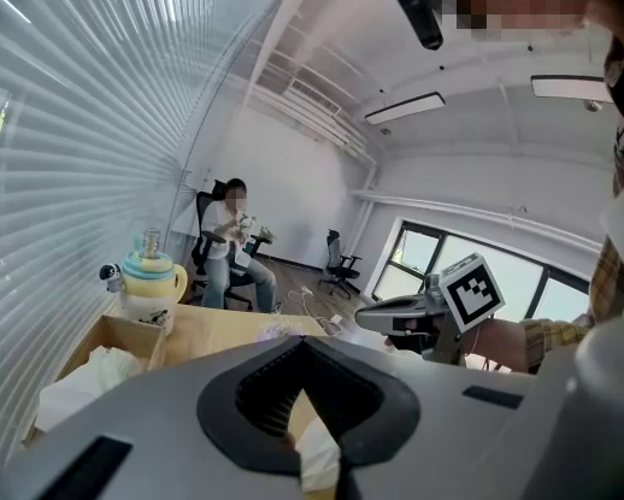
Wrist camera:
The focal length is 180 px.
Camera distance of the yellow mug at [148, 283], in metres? roughly 0.23 metres
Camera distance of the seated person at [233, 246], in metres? roughly 1.49 metres
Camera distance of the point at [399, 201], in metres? roughly 3.20 metres
